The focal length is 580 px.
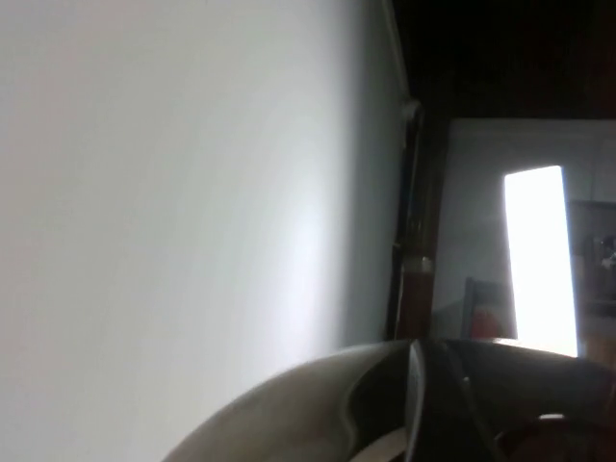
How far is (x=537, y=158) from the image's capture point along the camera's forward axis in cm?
163.9

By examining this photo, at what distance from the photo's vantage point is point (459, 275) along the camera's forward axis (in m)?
1.533

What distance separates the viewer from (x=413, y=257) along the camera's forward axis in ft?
4.963

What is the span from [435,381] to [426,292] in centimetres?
142.7

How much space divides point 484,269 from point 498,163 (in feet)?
1.052

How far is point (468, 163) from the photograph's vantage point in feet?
5.422

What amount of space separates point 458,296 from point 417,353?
1.464 m

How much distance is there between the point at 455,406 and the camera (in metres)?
0.085

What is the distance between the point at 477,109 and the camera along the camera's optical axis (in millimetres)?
1856

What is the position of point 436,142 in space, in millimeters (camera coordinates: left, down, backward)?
(-369, -268, -1626)

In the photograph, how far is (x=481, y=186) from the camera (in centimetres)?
162.3

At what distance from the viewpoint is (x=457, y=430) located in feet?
0.259

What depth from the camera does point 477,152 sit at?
1665 mm

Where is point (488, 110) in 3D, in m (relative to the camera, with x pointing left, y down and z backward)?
(-0.585, -0.409, -1.857)

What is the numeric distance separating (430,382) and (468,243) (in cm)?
153.1

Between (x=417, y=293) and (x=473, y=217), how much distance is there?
0.284m

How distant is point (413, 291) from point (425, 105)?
55.0 centimetres

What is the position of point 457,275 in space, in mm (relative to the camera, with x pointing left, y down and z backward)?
(-404, 97, -1533)
